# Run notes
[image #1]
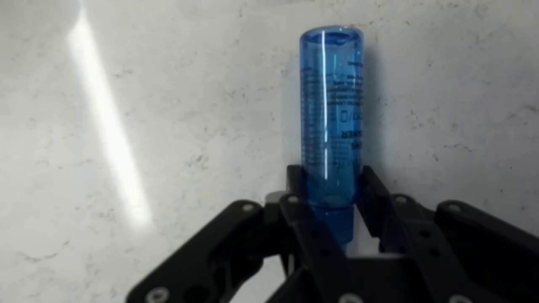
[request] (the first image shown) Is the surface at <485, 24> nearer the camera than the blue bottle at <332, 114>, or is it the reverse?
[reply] blue bottle at <332, 114>
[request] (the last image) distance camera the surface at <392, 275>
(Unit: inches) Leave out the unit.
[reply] 3.5
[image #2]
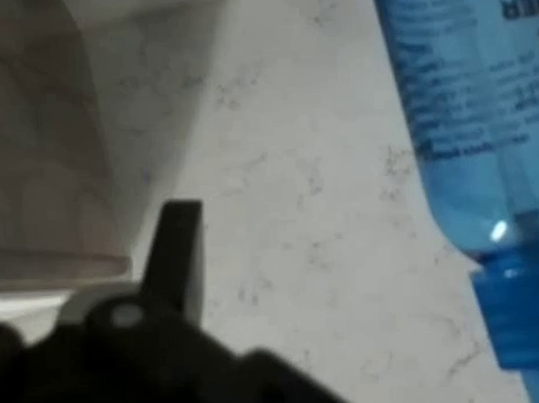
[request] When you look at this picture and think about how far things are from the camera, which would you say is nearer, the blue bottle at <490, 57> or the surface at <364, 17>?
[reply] blue bottle at <490, 57>
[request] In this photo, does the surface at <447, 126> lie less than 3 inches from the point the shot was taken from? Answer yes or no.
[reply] no
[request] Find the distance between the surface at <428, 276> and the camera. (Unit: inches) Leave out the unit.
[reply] 8.9
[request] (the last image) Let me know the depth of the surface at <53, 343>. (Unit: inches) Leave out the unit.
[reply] 4.7
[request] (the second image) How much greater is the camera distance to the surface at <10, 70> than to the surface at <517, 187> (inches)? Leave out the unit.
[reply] 1.4
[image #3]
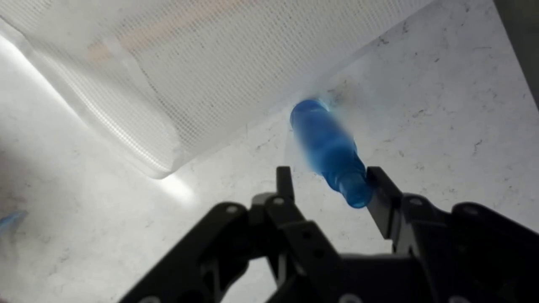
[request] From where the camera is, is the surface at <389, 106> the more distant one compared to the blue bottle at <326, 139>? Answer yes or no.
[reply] yes
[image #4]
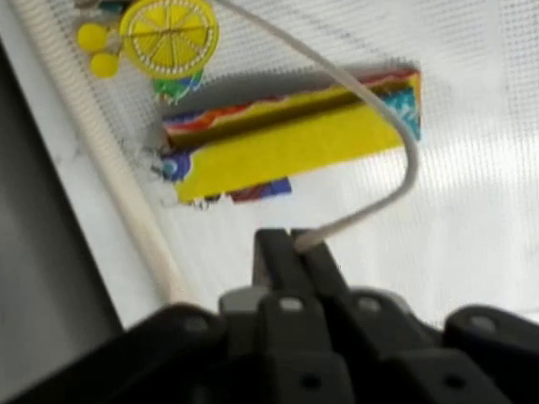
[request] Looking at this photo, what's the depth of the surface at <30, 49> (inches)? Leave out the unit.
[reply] 10.0
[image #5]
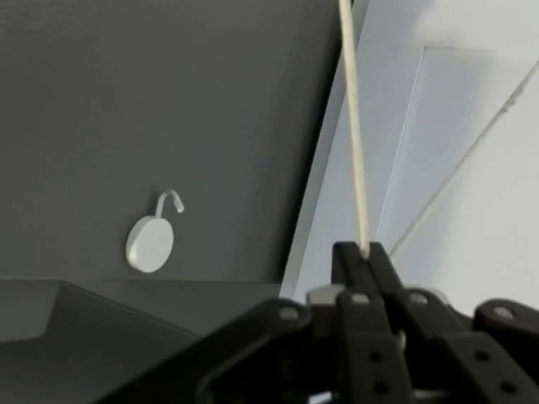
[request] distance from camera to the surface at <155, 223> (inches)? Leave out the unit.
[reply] 11.9
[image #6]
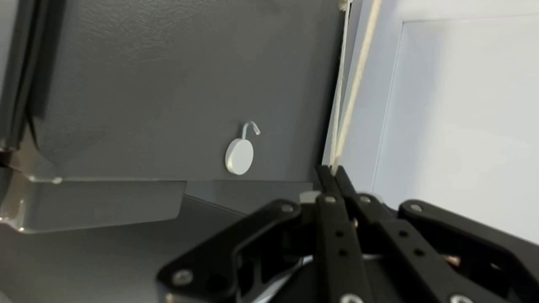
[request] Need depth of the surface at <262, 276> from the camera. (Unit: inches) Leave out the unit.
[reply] 4.4
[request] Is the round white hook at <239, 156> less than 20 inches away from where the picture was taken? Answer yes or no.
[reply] yes
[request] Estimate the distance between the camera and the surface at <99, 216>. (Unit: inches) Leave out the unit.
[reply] 7.8
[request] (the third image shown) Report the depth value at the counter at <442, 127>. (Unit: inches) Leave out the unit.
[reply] 11.1
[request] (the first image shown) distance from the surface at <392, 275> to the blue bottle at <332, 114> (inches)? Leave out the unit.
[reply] 3.1
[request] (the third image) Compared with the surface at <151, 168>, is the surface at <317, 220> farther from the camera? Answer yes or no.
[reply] yes
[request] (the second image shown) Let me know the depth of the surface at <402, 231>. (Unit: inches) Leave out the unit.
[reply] 8.9
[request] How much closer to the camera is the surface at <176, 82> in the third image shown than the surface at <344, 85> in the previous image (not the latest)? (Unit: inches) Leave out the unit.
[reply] 8.5
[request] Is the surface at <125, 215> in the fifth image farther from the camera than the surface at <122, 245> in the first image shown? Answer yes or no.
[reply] yes
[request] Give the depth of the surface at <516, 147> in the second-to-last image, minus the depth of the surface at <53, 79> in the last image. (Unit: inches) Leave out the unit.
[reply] 8.7
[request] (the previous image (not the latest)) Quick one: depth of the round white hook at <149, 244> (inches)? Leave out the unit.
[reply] 11.9
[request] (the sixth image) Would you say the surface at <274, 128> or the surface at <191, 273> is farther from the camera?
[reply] surface at <274, 128>
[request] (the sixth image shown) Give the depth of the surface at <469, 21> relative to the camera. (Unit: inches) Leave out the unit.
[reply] 13.7
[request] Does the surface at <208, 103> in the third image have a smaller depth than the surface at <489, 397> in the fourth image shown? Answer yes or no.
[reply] no
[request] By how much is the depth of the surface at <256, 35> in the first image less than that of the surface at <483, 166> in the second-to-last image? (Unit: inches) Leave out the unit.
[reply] 8.5
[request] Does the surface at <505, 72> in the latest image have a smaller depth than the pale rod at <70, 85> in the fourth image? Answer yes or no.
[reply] no
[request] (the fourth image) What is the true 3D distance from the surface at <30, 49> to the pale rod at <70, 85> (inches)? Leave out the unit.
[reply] 0.8
